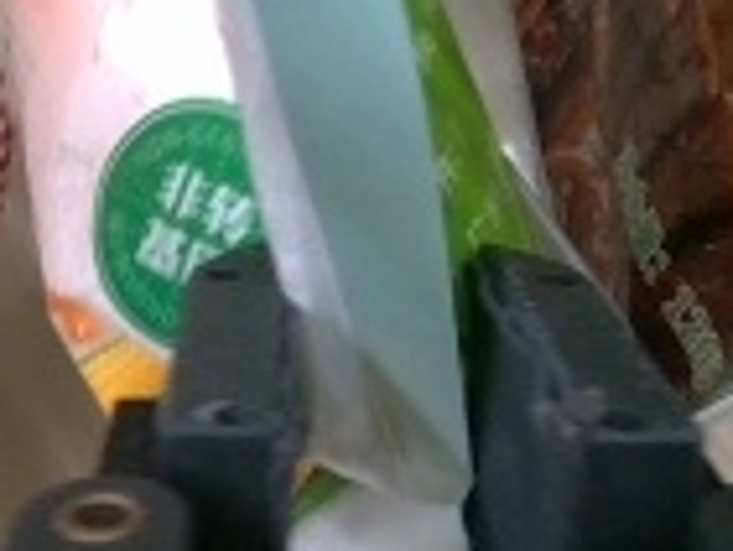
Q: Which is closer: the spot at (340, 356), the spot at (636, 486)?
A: spot at (636, 486)
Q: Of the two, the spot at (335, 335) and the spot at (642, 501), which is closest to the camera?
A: spot at (642, 501)
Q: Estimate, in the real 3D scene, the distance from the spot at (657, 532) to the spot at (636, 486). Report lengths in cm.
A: 0.3
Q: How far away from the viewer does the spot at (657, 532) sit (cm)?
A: 7.5
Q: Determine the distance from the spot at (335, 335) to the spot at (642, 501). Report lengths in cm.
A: 3.1
